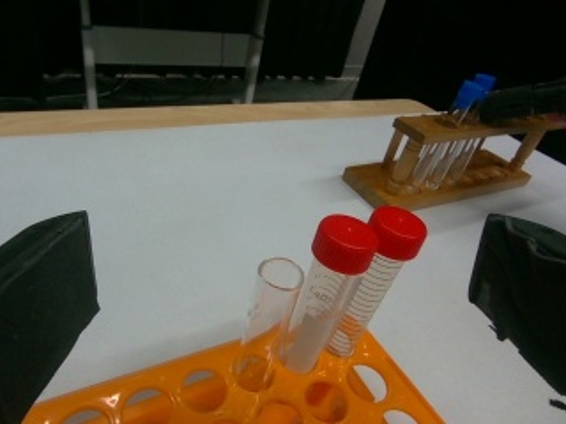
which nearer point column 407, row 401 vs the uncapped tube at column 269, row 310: the uncapped tube at column 269, row 310
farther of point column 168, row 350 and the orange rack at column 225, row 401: point column 168, row 350
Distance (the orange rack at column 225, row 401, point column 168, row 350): 7.6 cm
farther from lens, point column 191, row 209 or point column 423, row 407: point column 191, row 209
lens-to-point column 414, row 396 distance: 17.0 cm
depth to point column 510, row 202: 45.3 cm
